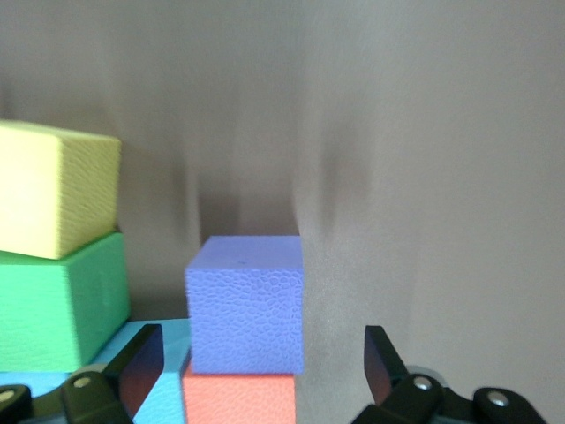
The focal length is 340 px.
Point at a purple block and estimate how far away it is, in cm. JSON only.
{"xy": [245, 305], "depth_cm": 16.2}
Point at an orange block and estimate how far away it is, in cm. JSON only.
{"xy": [238, 399], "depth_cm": 17.3}
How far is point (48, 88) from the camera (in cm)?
20.9
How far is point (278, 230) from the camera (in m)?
0.226
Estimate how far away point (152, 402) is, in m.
0.184
